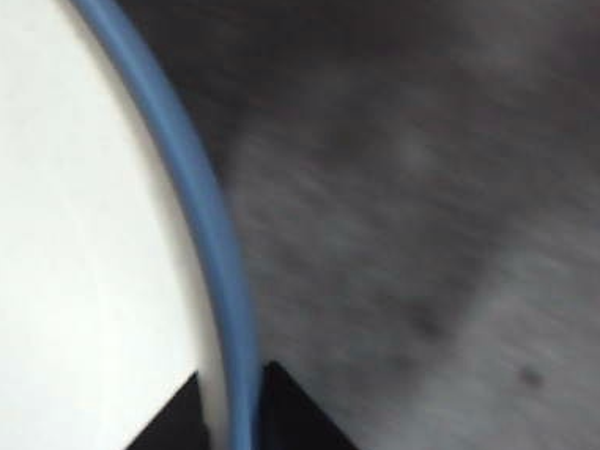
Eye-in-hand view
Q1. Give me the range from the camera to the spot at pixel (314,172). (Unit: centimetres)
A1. About 16.7 cm

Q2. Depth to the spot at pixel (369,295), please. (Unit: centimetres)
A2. About 17.0 cm

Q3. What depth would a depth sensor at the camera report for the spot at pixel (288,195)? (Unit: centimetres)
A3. About 17.1 cm

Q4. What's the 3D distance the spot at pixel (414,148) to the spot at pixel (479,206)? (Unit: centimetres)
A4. About 1.9 cm

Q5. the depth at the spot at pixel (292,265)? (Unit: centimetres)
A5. About 17.5 cm

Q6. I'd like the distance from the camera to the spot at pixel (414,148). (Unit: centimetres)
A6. About 15.9 cm

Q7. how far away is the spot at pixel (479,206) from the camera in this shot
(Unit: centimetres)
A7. About 15.7 cm

